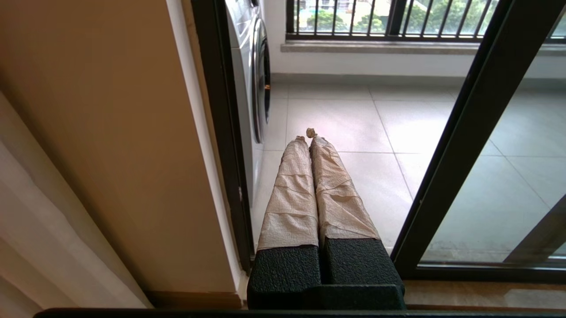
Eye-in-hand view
<question>1000 millimetres — is point x=110, y=85 closer than that to the camera?</question>
<answer>yes</answer>
<question>What's the range from the camera to the wall near x=111, y=155?</question>
<answer>514 millimetres</answer>
<question>Distance of point x=91, y=45 from the lens?</question>
<answer>388 millimetres</answer>
<question>Which sits in front relative to the camera, point x=404, y=67 or point x=382, y=148?</question>
<answer>point x=382, y=148</answer>
<question>How far apart are point x=110, y=85 and the wall near x=111, y=155 in real space, point to point?</question>
<answer>146 millimetres</answer>
<question>Where along the depth axis is point x=132, y=255, counting from the camera?</question>
<answer>741 millimetres</answer>
